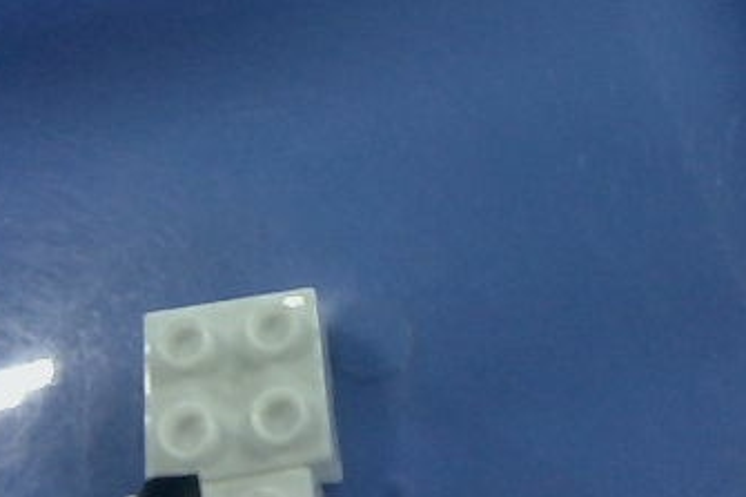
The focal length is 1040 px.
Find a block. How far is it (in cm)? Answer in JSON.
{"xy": [237, 368], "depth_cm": 18.8}
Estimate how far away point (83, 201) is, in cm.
22.8
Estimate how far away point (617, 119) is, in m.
0.236
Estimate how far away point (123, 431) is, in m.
0.203
